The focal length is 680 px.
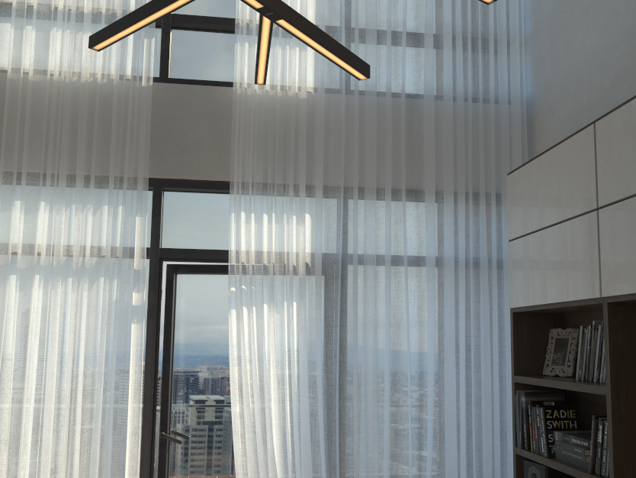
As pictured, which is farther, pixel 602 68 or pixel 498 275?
pixel 498 275

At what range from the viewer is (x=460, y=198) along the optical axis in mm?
4277

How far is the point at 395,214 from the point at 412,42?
1.20 m

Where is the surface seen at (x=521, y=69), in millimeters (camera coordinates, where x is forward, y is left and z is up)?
(4471, -1346, 1118)

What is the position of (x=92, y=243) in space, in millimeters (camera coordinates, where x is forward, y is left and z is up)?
(3957, 1309, -30)

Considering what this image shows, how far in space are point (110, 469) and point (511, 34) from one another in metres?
3.68

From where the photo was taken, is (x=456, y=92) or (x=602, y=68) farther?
(x=456, y=92)

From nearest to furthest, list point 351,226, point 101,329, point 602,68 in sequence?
point 602,68
point 101,329
point 351,226

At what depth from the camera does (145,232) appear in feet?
13.2

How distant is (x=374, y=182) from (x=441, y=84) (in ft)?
2.61

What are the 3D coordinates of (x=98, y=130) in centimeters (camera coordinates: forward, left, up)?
(406, 130, 64)

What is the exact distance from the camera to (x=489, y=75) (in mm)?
4439

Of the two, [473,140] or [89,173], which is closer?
[89,173]

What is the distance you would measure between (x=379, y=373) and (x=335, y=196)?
1106mm

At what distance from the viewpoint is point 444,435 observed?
4.07 metres

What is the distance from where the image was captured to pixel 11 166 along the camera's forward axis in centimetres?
397

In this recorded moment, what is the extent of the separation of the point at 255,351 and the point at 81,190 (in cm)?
139

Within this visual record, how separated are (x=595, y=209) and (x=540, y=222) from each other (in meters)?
0.52

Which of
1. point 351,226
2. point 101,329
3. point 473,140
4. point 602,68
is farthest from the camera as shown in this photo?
point 473,140

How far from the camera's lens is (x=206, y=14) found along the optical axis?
15.0ft

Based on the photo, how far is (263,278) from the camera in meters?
4.14

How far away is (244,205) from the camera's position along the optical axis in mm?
4204

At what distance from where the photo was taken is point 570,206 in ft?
10.5
